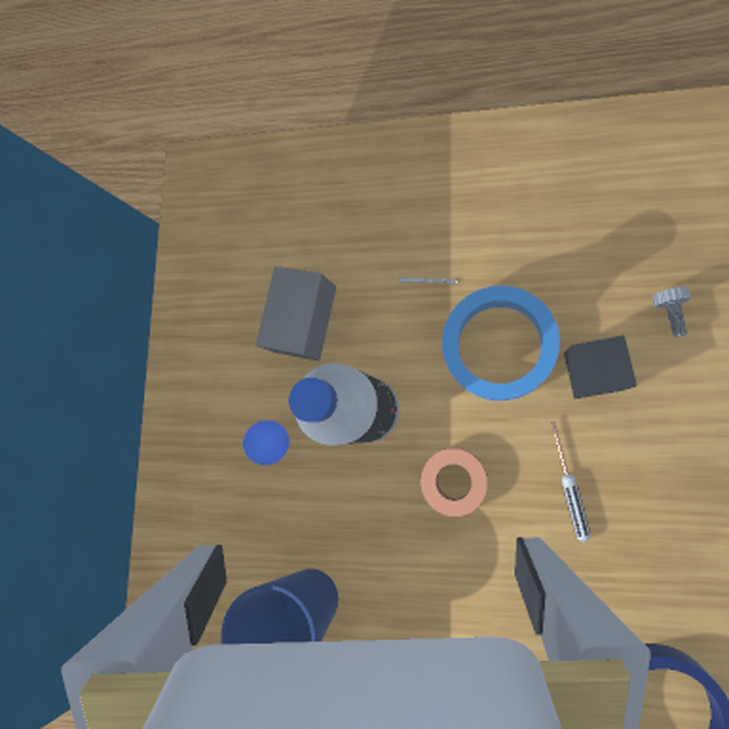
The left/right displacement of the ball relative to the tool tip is 4.3in to the left.
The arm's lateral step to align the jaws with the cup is 3.8in to the left.
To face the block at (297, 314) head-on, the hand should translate 3.2in to the left and 1.5in up.
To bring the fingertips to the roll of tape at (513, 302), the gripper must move 4.6in to the right, 1.9in up and 11.3in forward.
